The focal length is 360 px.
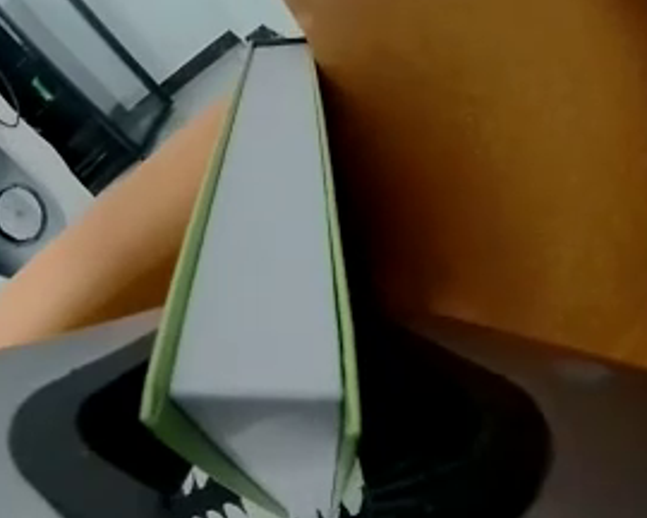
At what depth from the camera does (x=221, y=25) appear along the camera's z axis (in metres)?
1.513

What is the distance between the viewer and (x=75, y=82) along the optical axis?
1.253 m

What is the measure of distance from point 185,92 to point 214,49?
282 mm

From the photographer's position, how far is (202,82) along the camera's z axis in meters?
1.615

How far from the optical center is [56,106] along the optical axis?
129.5cm

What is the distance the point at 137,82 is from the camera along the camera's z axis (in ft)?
5.021

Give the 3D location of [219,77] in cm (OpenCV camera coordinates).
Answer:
(-51.2, -86.9, 155.9)

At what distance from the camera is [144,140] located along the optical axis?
5.052ft

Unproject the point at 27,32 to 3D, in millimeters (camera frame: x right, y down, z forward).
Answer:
(-1224, -839, 979)

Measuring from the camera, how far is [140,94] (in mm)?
1595

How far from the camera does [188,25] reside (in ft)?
4.724

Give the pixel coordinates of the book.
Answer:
(264, 250)
